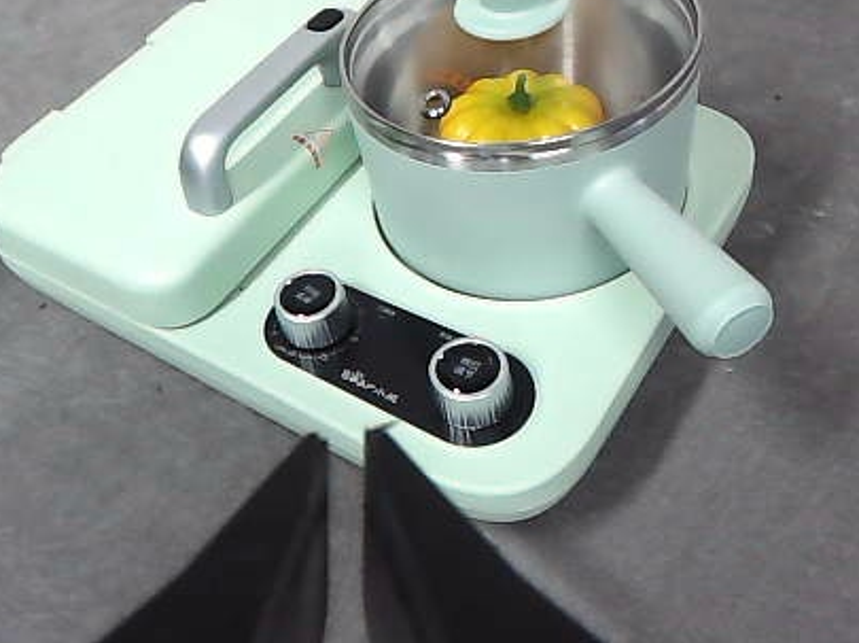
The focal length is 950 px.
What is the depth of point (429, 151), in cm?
39.0
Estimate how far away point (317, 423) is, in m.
0.42
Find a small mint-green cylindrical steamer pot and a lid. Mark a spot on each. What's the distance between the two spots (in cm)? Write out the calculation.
Small mint-green cylindrical steamer pot: pixel (539, 217), depth ≈ 39.6 cm
Lid: pixel (586, 13), depth ≈ 44.3 cm
Difference in the image plane ≈ 10.0 cm
Depth difference = 44.3 − 39.6 = 4.7 cm
Distance = √(difference in the image plane² + depth difference²) = √(10.0² + 4.7²) = 11.0 cm
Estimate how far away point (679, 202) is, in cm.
44.2
